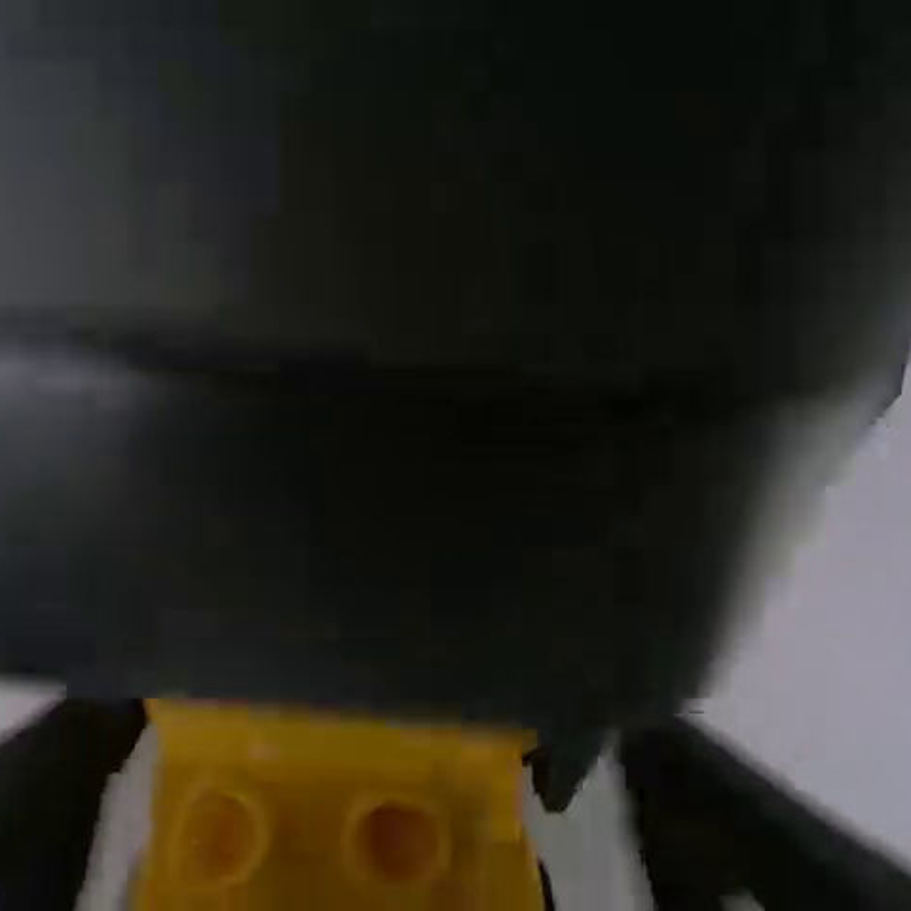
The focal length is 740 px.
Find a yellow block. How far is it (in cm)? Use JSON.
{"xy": [291, 811], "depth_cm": 8.5}
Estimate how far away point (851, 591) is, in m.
0.128
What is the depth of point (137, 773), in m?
0.130
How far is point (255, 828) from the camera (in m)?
0.083
